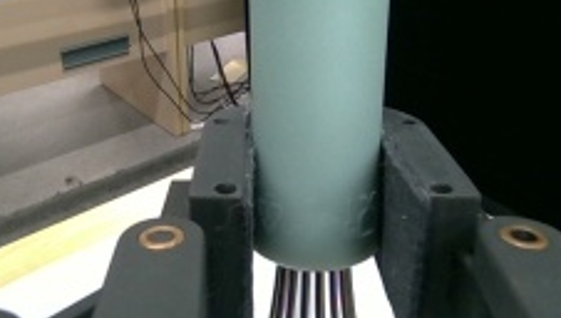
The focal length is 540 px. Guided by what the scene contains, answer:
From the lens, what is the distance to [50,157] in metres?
1.683

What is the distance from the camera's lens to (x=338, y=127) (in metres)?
0.086

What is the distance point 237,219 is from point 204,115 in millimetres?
1893

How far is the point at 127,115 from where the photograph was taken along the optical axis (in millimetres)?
1926

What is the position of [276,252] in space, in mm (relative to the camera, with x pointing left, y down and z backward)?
(1, 16, -95)

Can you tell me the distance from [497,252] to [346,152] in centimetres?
2.8

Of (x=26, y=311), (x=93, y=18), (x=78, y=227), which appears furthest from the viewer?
(x=93, y=18)

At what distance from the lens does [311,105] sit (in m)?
0.084

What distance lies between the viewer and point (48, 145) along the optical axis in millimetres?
1736

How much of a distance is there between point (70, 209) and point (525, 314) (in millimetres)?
1552

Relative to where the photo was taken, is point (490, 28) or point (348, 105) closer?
point (348, 105)

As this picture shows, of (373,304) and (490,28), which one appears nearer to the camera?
(373,304)

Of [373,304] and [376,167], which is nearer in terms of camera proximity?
[376,167]

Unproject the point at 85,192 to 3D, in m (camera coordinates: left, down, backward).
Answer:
(0.567, 0.096, -1.547)

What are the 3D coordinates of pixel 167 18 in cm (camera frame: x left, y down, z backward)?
(34.7, -43.0, -161.0)

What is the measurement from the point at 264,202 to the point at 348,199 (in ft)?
0.048

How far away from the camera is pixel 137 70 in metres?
1.845

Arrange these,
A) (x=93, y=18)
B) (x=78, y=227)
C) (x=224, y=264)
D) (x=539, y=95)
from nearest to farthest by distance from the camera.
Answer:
(x=224, y=264)
(x=78, y=227)
(x=539, y=95)
(x=93, y=18)

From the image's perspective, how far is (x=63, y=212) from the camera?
4.834ft

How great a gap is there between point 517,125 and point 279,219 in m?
0.830

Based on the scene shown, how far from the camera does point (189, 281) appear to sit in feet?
0.207

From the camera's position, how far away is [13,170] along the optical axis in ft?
5.296
